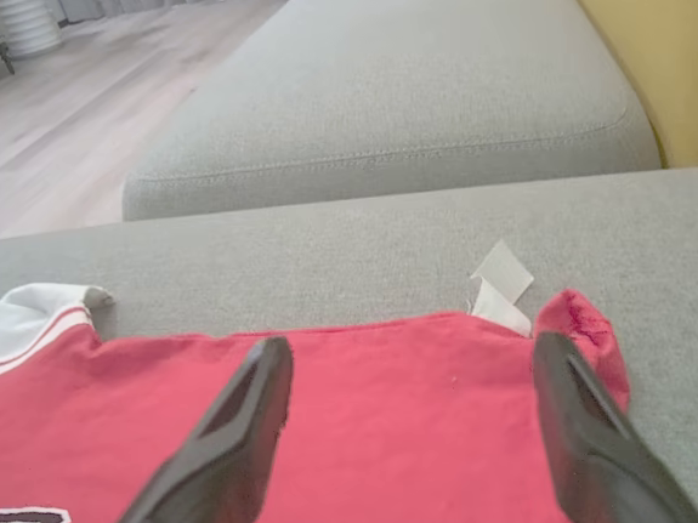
### Does the spot at pixel (x=130, y=95) appear deeper in the image than the spot at pixel (x=597, y=161)? (Y/N)
Y.

### Let me know the depth of the spot at pixel (x=54, y=126). (in m) Tell me briefly.
Looks like 2.12 m.

### Does the camera see the spot at pixel (x=169, y=39) at a greater distance than the spot at pixel (x=488, y=234)? (Y/N)
Y.

### Distance between the spot at pixel (x=488, y=234) and the spot at pixel (x=597, y=161) please
(in m) Tell me briefly.
Just about 0.27 m.

### Length of the straight line joining the spot at pixel (x=130, y=95) and the spot at pixel (x=450, y=39), in m? Tell me briefly.
Somewhere around 1.82 m.

